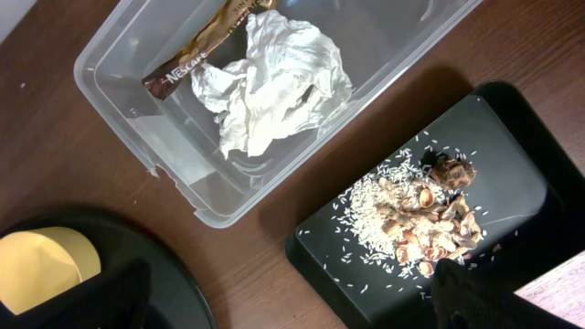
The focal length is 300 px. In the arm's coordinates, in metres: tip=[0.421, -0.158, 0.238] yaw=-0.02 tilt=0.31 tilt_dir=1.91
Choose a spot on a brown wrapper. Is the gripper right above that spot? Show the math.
Brown wrapper: pixel (161, 82)
Spot straight below the gripper: (315, 165)
Error right in the picture ≈ -0.156 m
Error up in the picture ≈ 0.088 m
Picture right, in the arm's axes = (cos(yaw), sin(yaw)) = (cos(-0.02), sin(-0.02)) = (1.000, -0.020)
Picture up, in the arm's axes = (-sin(yaw), cos(yaw)) = (0.020, 1.000)
Move = error right × picture right + error up × picture up = -0.156 × (1.000, -0.020) + 0.088 × (0.020, 1.000) = (-0.154, 0.091) m
New position = tip + move = (0.421, -0.158) + (-0.154, 0.091) = (0.267, -0.067) m
Length of the move = √((-0.154)² + 0.091²) = 0.179 m
Lined up (within 0.02 m)? 0.179 ≥ 0.02, so no
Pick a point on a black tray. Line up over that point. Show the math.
Black tray: pixel (526, 187)
Spot straight below the gripper: (315, 165)
Error right in the picture ≈ 0.222 m
Error up in the picture ≈ -0.019 m
Picture right, in the arm's axes = (cos(yaw), sin(yaw)) = (cos(-0.02), sin(-0.02)) = (1.000, -0.020)
Picture up, in the arm's axes = (-sin(yaw), cos(yaw)) = (0.020, 1.000)
Move = error right × picture right + error up × picture up = 0.222 × (1.000, -0.020) + (-0.019) × (0.020, 1.000) = (0.222, -0.023) m
New position = tip + move = (0.421, -0.158) + (0.222, -0.023) = (0.643, -0.181) m
Length of the move = √(0.222² + (-0.023)²) = 0.223 m
Lined up to begin with (within 0.02 m)? 0.223 ≥ 0.02, so no
